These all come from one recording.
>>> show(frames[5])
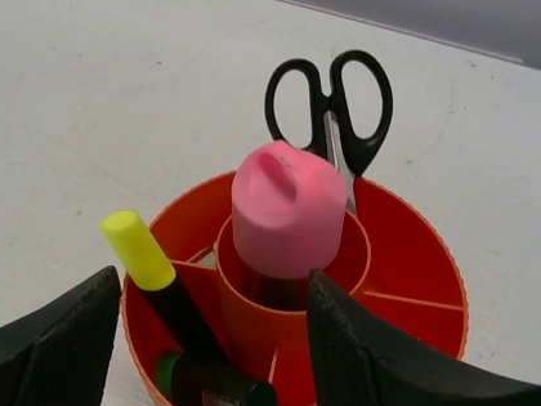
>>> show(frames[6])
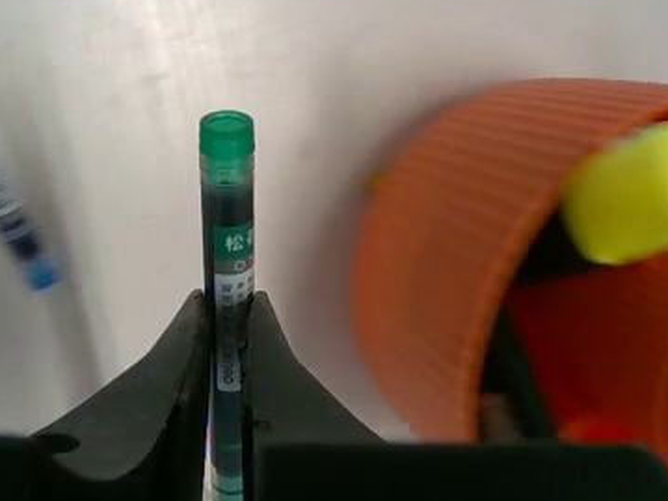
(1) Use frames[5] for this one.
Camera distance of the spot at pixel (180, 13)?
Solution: 57.6 cm
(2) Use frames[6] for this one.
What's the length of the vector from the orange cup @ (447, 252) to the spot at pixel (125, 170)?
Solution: 10.7 cm
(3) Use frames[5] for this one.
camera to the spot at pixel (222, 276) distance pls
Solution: 19.1 cm
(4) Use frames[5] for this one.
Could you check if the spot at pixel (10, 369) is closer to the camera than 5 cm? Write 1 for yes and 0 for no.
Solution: 0
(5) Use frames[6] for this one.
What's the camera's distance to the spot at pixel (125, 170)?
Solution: 23.5 cm
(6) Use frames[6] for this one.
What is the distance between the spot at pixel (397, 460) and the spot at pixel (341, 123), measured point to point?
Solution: 23.6 cm
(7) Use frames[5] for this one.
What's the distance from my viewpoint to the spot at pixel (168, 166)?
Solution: 40.6 cm
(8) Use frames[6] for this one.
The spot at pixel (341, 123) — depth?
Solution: 26.3 cm
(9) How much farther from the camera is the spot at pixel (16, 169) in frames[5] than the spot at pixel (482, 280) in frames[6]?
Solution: 21.2 cm
